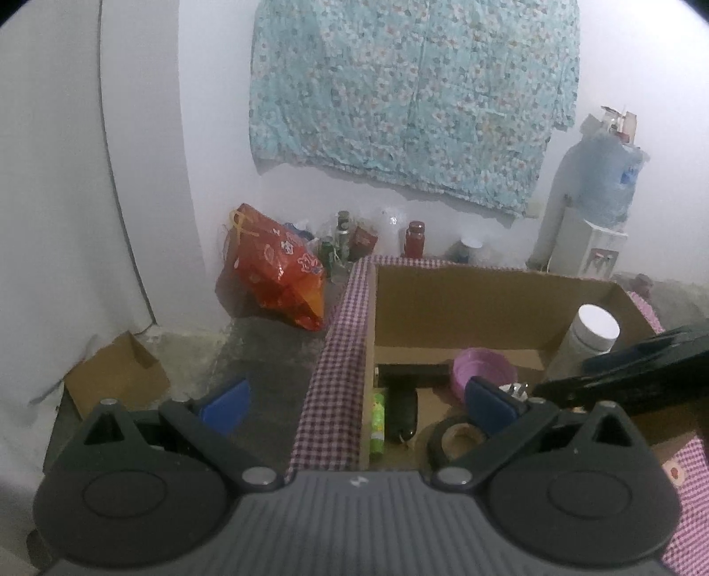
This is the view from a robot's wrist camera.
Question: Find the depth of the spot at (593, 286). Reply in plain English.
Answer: The distance from the camera to the spot at (593, 286) is 0.306 m.

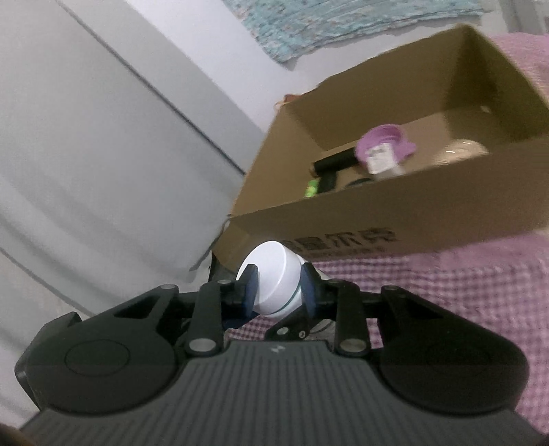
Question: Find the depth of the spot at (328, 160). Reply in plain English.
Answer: The distance from the camera to the spot at (328, 160) is 0.404 m.

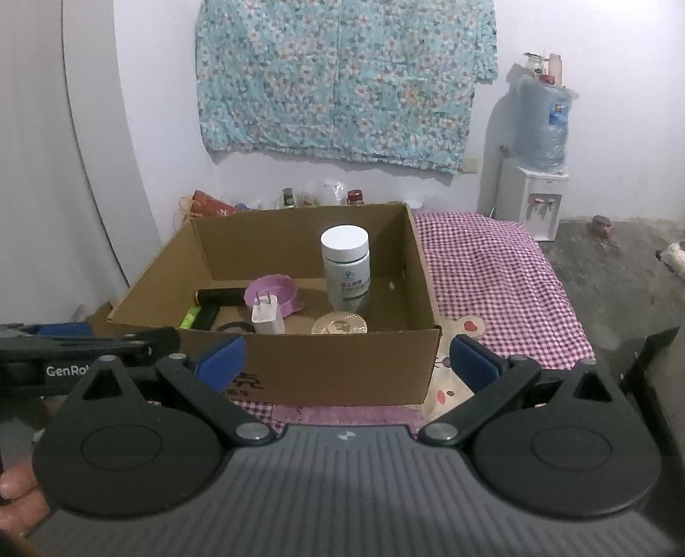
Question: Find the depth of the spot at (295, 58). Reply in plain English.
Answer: The distance from the camera to the spot at (295, 58) is 1.157 m.

